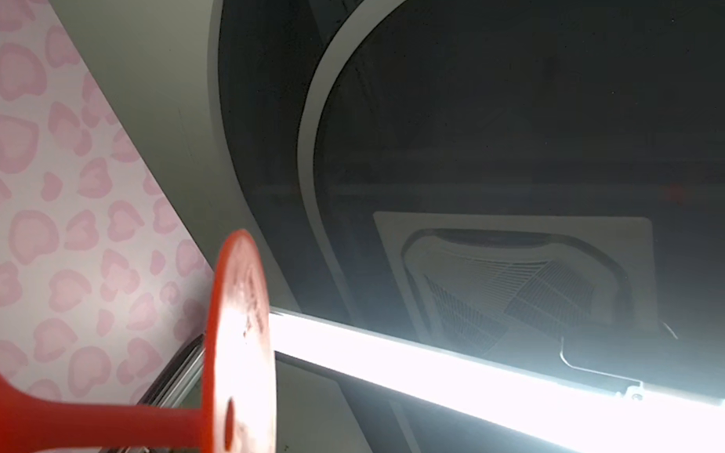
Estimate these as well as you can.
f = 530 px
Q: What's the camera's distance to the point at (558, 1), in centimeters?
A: Approximately 187.8 cm
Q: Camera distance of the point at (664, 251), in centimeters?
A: Approximately 208.4 cm
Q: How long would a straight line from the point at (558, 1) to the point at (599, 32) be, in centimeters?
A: Approximately 14.8 cm
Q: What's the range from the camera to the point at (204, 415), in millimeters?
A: Approximately 83 mm
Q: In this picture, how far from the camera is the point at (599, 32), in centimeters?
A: Approximately 189.0 cm
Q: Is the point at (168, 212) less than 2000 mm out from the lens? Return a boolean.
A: True
